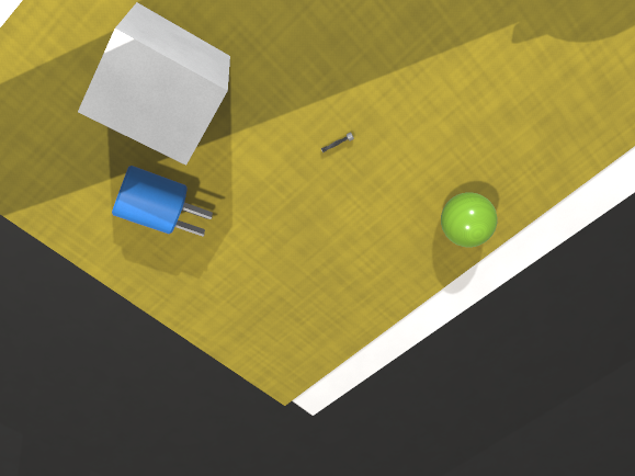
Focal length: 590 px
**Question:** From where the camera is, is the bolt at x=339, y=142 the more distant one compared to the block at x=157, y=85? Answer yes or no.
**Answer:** yes

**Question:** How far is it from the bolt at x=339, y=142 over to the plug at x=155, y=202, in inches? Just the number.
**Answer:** 4.4

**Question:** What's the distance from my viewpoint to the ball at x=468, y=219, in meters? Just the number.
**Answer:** 0.357

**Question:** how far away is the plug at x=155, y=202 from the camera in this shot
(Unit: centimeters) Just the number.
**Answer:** 33.2

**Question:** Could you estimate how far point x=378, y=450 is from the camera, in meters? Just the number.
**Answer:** 1.881

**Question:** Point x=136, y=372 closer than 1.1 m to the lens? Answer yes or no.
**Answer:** no

